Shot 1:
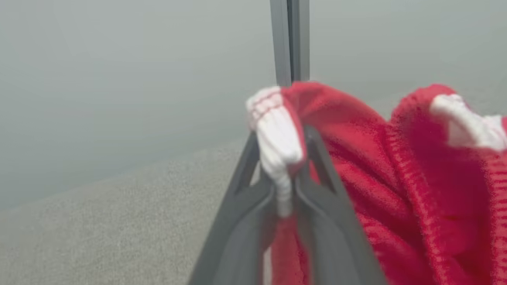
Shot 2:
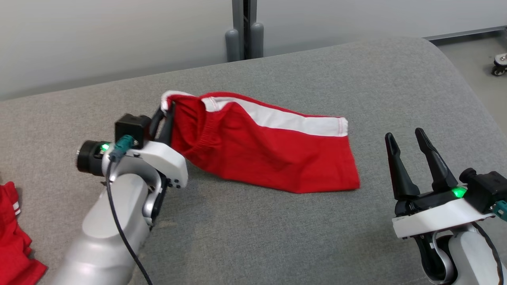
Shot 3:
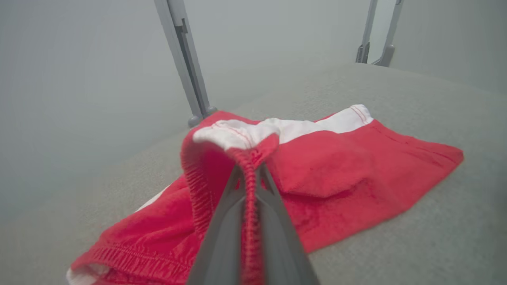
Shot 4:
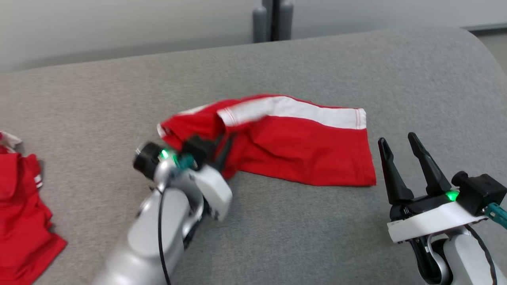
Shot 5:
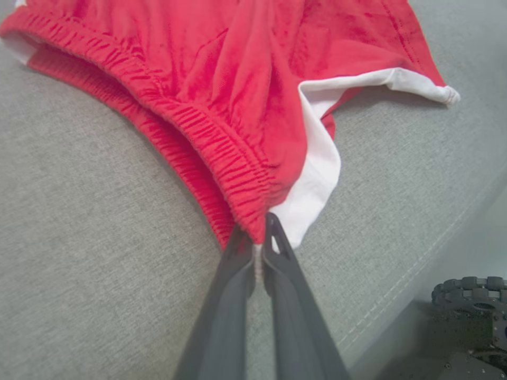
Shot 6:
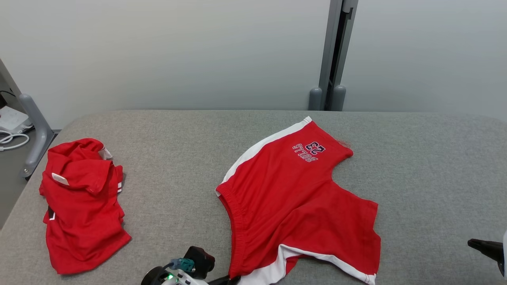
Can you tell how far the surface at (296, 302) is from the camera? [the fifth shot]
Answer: 2.5 in
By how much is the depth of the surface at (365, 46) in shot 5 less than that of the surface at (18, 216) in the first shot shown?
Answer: 6.3 in
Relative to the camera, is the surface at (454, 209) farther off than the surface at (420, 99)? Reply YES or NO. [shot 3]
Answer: NO
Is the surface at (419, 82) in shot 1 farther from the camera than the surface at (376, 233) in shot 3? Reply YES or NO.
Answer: YES
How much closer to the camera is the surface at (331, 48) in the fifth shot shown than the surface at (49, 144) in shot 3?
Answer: 9.2 in
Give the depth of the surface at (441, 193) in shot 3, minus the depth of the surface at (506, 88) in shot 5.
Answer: -2.2 in
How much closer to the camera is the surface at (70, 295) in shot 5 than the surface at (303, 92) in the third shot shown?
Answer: 13.1 in
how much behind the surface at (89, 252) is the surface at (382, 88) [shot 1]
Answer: 18.4 in
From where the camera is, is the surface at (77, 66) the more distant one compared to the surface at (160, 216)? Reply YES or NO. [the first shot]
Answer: YES
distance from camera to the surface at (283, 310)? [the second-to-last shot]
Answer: 2.5 in
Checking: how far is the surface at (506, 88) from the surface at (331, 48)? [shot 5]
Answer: 8.8 in
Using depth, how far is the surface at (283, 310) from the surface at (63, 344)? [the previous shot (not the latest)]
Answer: 3.8 in
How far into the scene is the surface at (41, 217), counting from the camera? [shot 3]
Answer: 9.1 in
